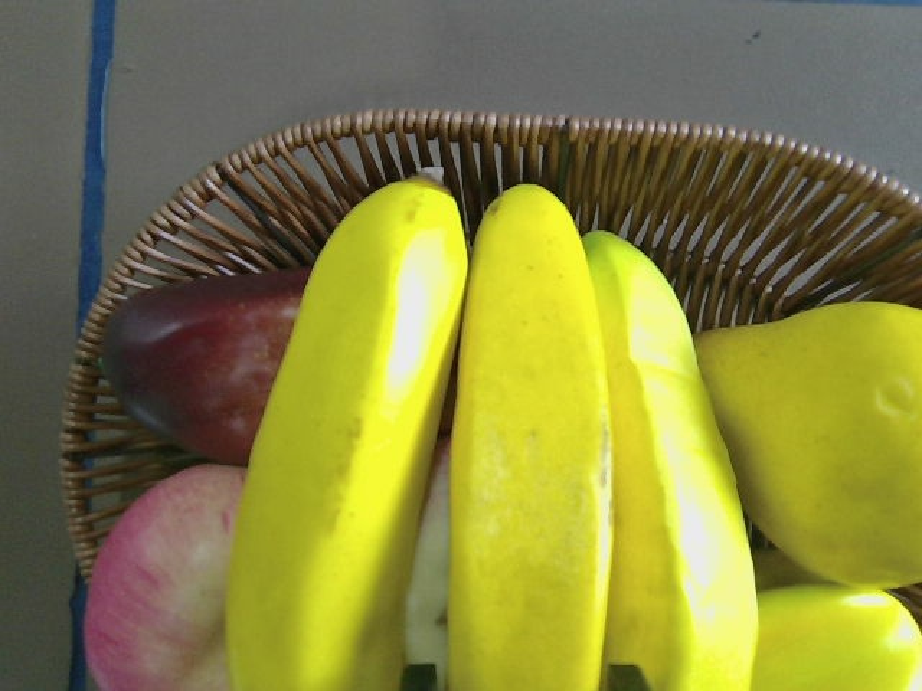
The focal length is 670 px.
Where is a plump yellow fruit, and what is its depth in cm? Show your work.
Pixel: (814, 389)
Endpoints: (808, 310), (808, 569)
Size in pixels = 569 - 310 = 259 px
True size ~ 7.1 cm
Depth = focal length * true size / size in pixels = 670 * 7.1 / 259 = 18.4 cm
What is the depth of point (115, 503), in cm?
23.6
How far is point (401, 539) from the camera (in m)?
0.154
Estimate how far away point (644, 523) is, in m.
0.162
